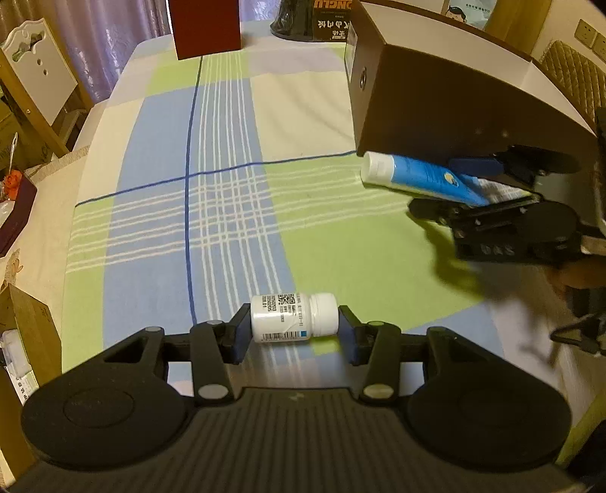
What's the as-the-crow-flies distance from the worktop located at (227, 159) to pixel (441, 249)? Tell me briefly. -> Approximately 0.208 m.
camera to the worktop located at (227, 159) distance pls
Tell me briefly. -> It's roughly 0.254 m from the lens.
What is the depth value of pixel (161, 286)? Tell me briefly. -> I'd estimate 0.190 m.
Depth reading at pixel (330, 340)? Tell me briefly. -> I'd estimate 0.177 m.
